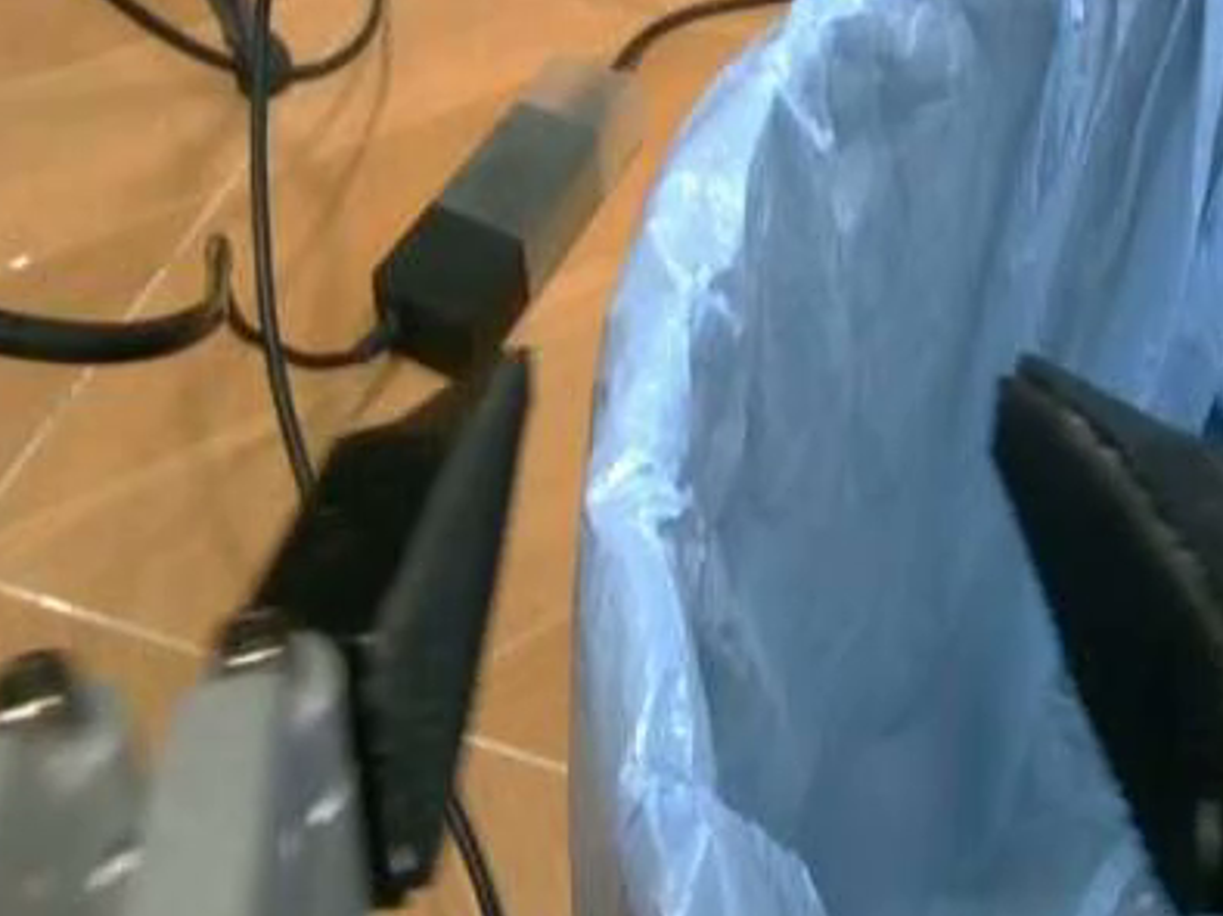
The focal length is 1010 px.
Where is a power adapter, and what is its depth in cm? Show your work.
Pixel: (467, 265)
Opposite edges: (405, 356), (601, 69)
Size in pixels = sqrt((601 - 405)^2 + (356 - 69)^2) = 348 px
Real size ≈ 16.8 cm
Distance from the camera = focal length * real size / size in pixels = 1010 * 16.8 / 348 = 48.8 cm
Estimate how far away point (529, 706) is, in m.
0.375
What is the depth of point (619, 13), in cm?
63.8
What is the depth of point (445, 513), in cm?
10.7
